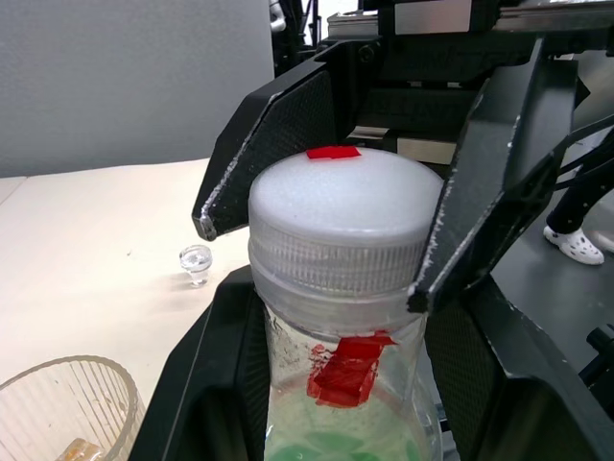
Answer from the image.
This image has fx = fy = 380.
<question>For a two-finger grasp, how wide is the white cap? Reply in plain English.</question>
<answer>To fit around the white cap, the fingers should spread 2.8 centimeters.</answer>
